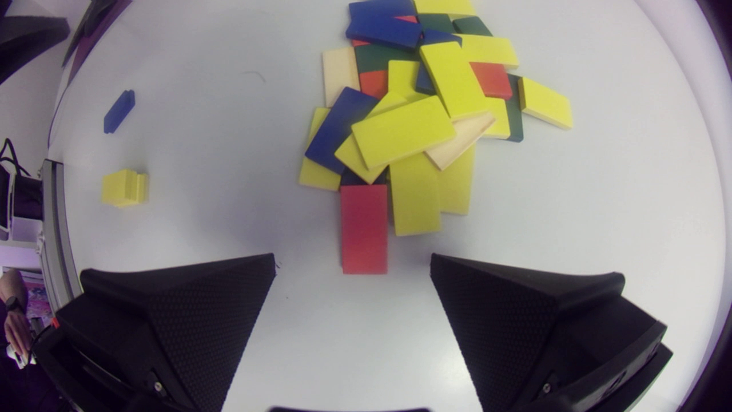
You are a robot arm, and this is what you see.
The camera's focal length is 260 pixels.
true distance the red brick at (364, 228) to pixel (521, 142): 3.9 inches
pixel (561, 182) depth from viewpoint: 4.6 inches
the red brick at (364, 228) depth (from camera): 4.7 inches
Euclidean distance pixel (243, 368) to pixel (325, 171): 5.2 inches
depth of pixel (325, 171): 5.1 inches
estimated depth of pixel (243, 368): 4.9 inches
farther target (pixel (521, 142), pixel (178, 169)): pixel (178, 169)
